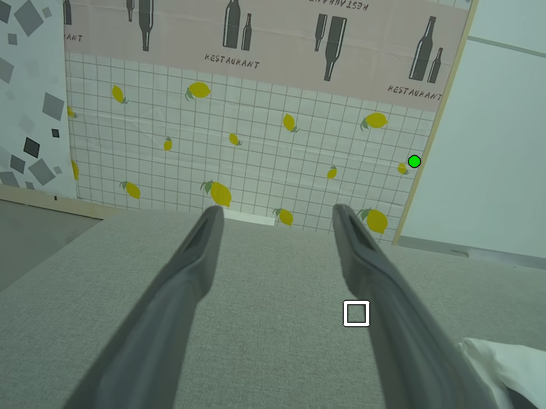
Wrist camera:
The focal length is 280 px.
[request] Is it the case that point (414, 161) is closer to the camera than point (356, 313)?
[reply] no
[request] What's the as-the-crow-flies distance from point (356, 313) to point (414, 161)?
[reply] 30.8in
